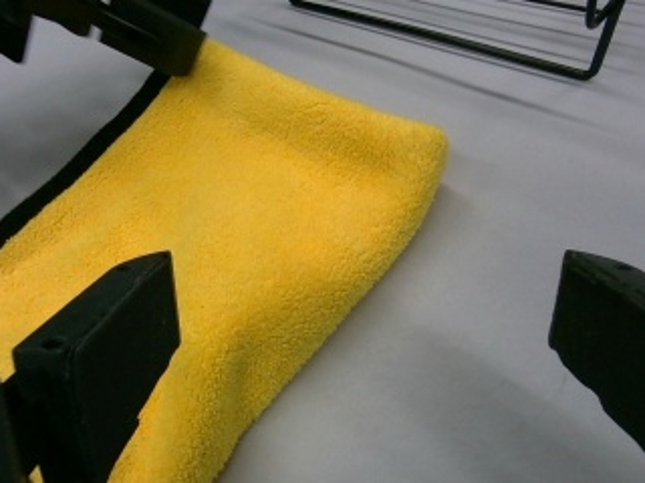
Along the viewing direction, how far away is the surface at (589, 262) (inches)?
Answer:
3.3 inches.
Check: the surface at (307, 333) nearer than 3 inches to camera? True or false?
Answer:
False.
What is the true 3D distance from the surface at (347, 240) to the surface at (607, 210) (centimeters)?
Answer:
9.7 centimeters.
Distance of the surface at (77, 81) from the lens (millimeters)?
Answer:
298 millimeters.
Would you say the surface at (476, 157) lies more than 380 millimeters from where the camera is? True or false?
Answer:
False.
